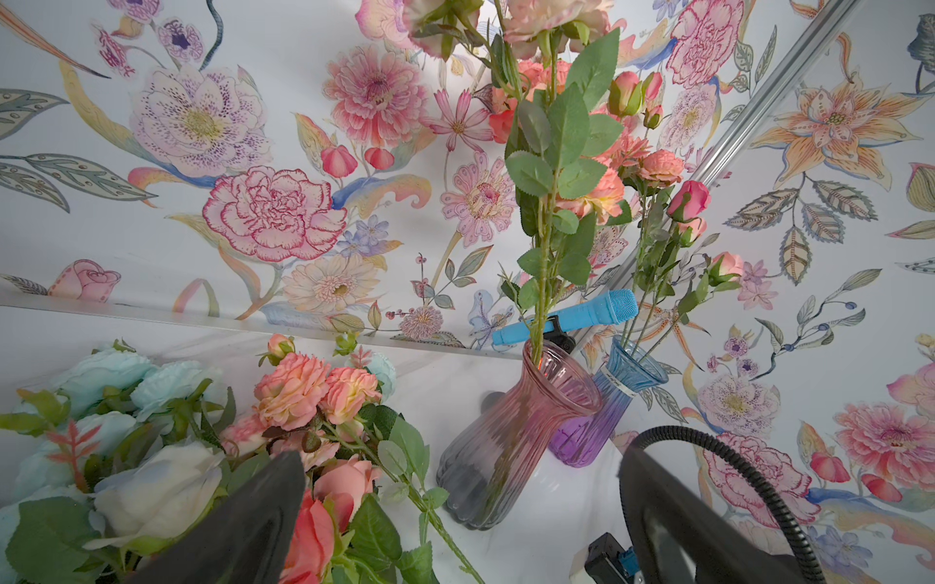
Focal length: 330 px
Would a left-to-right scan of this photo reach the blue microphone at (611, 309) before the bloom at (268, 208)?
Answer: No
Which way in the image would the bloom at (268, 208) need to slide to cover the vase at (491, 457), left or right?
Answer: Right
